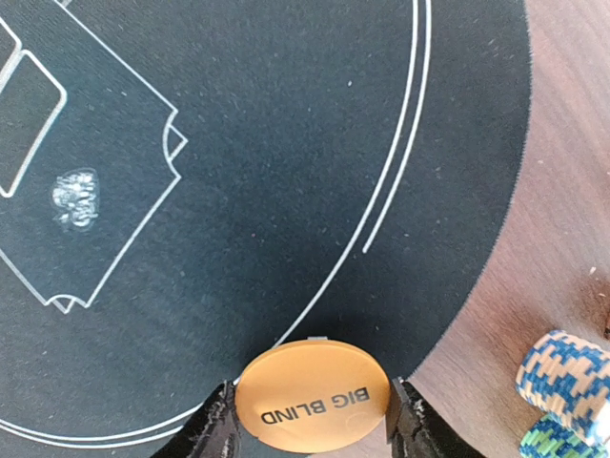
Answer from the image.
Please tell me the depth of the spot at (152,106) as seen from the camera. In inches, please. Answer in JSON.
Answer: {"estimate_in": 3.3}
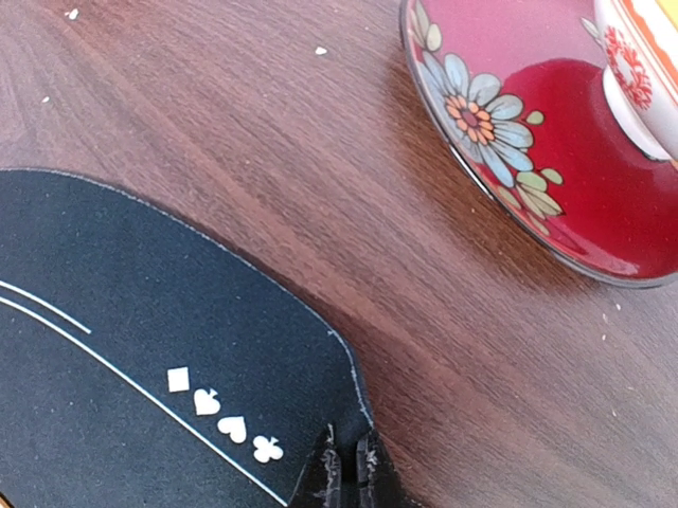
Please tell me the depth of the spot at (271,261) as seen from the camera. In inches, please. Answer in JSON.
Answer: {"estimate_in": 4.0}
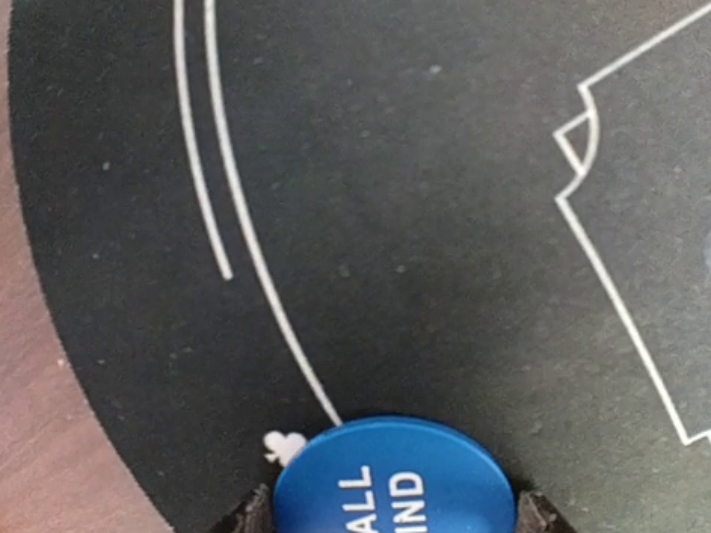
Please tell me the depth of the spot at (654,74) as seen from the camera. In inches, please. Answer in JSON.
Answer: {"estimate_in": 2.9}
